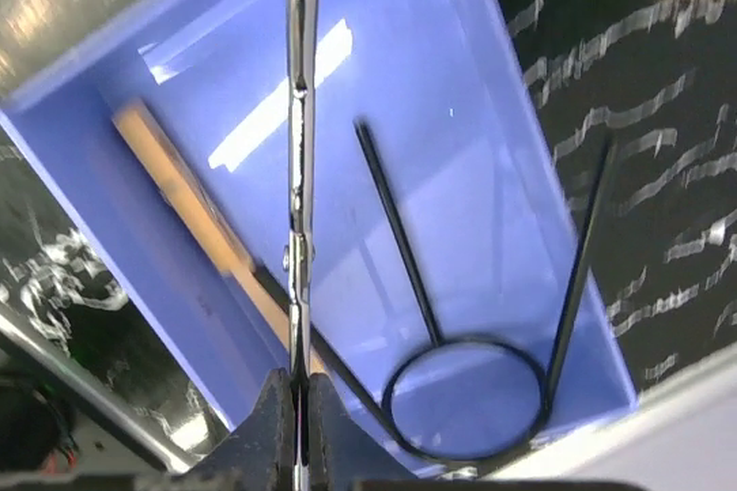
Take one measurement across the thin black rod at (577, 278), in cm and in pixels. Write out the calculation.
Physical size ≈ 12.3 cm
Opposite edges: (548, 396), (613, 139)
Apparent size = √((613 - 548)² + (396 - 139)²) = 265 px
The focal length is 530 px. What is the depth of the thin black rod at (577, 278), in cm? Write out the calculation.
Distance from the camera = focal length · physical size / apparent size = 530 · 12.3 / 265 = 24.6 cm
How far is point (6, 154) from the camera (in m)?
0.27
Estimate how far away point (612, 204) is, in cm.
25.7
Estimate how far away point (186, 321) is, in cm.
24.1
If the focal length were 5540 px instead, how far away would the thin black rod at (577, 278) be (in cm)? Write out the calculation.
Distance from the camera = focal length · physical size / apparent size = 5540 · 12.3 / 265 = 257.1 cm
